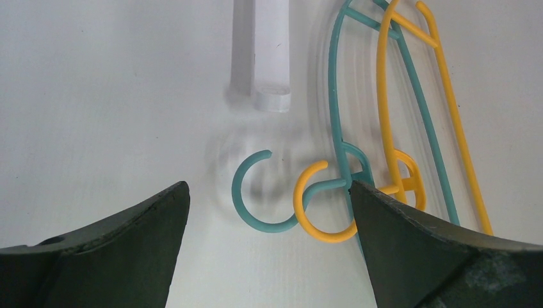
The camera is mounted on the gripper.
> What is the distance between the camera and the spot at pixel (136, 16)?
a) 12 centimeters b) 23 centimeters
b) 23 centimeters
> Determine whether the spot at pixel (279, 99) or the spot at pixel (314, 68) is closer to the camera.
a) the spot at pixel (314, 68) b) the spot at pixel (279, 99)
b) the spot at pixel (279, 99)
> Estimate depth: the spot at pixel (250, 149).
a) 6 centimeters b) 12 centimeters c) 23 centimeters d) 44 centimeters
c) 23 centimeters
